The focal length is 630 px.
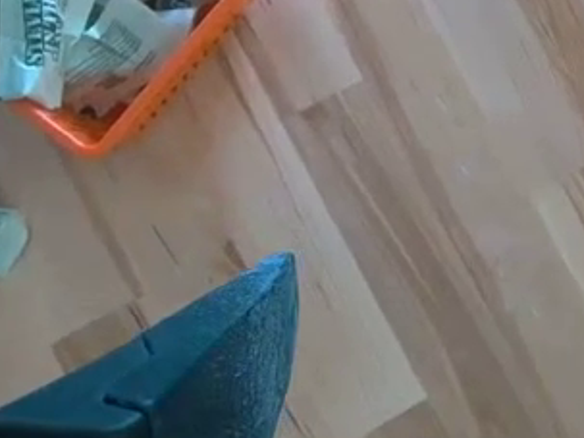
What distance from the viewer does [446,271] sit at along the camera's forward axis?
288mm

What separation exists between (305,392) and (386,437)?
0.041m

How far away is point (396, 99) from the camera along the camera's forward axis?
295 millimetres

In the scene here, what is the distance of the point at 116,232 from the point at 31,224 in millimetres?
36

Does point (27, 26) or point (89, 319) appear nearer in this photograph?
point (27, 26)

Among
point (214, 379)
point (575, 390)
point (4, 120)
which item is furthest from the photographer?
point (4, 120)

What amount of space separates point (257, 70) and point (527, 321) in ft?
0.570

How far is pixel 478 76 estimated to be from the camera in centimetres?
29.3

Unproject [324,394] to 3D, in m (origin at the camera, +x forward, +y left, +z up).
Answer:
(0.289, -0.016, -0.078)

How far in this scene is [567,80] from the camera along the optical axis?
289 millimetres

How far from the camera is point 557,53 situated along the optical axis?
0.291 meters

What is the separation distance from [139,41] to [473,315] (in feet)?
0.606

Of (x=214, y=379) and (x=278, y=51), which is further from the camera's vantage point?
(x=278, y=51)

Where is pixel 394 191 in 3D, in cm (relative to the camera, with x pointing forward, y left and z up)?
(29.3, -4.8, 1.3)

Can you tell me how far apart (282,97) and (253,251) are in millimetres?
73

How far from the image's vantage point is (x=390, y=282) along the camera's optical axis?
0.951 feet

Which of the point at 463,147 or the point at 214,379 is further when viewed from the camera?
the point at 463,147

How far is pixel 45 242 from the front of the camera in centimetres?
30.2

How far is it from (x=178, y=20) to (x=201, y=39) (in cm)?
1.8

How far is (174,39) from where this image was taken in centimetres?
25.7

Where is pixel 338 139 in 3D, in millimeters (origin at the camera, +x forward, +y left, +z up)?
(296, -22, 37)

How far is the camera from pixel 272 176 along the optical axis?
29.7cm

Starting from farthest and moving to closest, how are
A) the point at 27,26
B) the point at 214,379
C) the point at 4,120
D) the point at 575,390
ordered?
the point at 4,120
the point at 575,390
the point at 27,26
the point at 214,379
